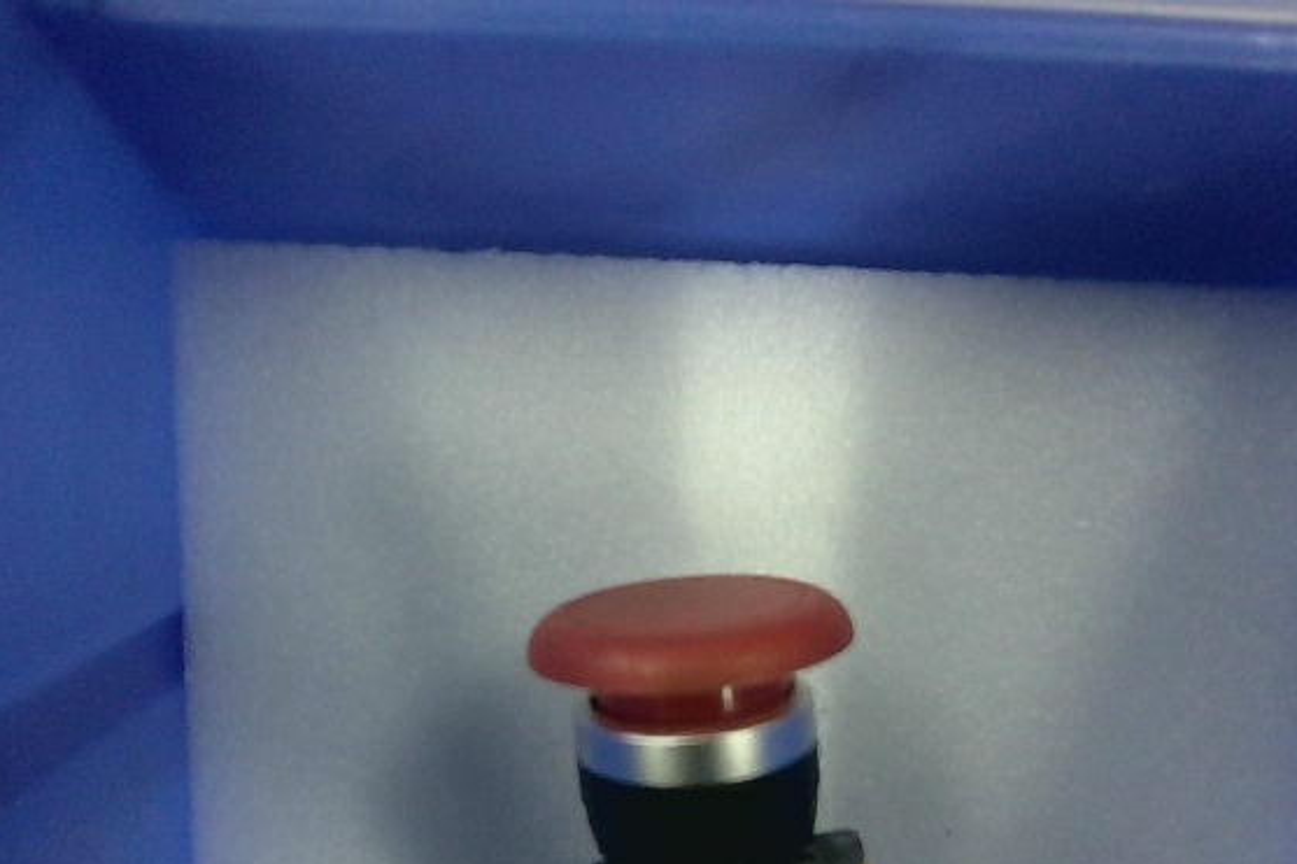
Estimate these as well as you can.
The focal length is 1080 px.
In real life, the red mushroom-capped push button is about 42 mm long.
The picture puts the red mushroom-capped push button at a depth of 132 mm.
